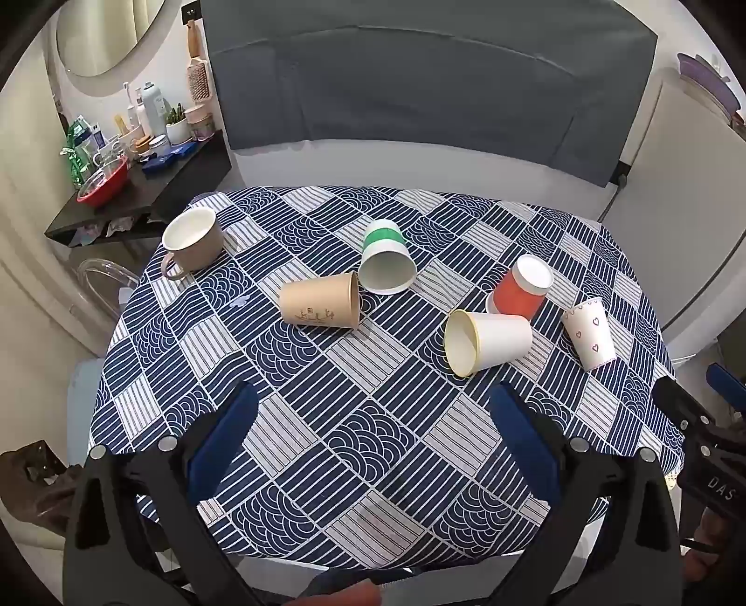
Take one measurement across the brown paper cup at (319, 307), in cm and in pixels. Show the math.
Real size ≈ 5.3 cm
Edge pixels: (319, 277), (319, 325)
Apparent size = 325 - 277 = 48 px
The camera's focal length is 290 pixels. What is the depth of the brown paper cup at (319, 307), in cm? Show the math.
Distance = focal length × real size / apparent size = 290 × 5.3 / 48 = 32.0 cm
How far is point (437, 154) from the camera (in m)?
0.666
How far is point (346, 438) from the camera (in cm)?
27.4
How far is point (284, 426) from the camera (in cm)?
27.7
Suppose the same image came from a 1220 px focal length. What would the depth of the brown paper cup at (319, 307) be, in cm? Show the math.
Distance = focal length × real size / apparent size = 1220 × 5.3 / 48 = 134.7 cm
